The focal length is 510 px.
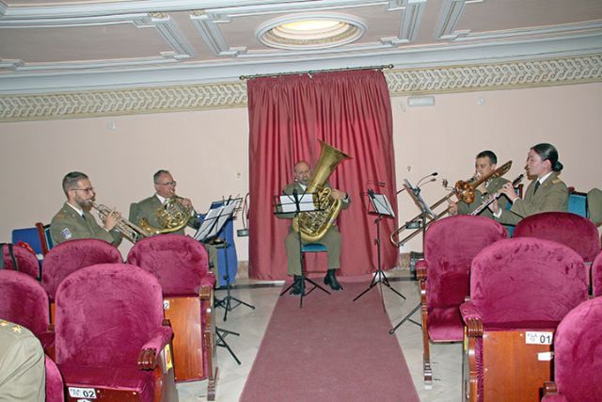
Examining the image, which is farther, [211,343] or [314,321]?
[314,321]

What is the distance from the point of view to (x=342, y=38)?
5359 millimetres

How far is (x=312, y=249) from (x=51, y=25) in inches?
125

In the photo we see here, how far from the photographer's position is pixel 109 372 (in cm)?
257

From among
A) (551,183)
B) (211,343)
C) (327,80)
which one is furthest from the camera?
(327,80)

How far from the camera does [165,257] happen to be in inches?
141

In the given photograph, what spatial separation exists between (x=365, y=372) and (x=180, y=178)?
381cm

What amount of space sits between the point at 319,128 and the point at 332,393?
3.55 meters

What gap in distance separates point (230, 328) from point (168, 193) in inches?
64.4

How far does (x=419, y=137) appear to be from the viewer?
6340 millimetres

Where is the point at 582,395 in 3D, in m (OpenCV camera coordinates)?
(1.12, 0.77, 2.03)

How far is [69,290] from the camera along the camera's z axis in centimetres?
277

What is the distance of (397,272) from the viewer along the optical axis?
249 inches

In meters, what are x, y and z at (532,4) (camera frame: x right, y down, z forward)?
(2.03, -1.72, 4.48)

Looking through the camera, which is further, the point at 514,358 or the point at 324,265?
the point at 324,265

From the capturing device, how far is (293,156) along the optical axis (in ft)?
20.3

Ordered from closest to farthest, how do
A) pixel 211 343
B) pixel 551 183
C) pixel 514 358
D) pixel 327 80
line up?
pixel 514 358
pixel 211 343
pixel 551 183
pixel 327 80

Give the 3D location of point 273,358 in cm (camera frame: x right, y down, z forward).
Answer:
(-22, 123, 399)

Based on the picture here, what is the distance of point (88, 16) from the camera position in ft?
13.3

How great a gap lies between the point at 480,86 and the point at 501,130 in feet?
1.98

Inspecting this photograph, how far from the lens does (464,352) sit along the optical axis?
282 cm

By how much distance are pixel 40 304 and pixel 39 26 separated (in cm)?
252

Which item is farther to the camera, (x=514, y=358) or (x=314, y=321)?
(x=314, y=321)
